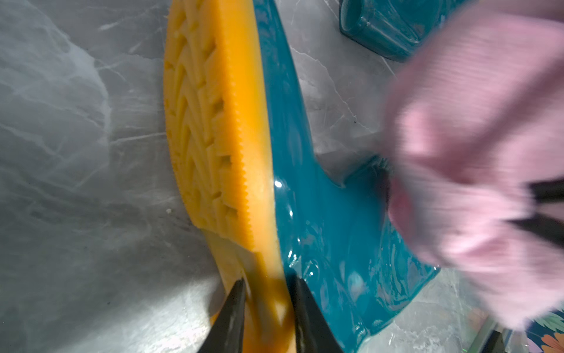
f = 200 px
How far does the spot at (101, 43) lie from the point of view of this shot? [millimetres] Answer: 112 millimetres
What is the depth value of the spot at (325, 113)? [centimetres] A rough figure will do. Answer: 20 centimetres
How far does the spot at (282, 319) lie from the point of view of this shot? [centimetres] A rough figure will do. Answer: 8 centimetres
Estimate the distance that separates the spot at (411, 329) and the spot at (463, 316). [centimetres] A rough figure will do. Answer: 17 centimetres
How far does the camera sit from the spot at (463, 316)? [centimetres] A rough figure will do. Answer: 32 centimetres
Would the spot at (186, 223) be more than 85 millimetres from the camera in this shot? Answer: Yes
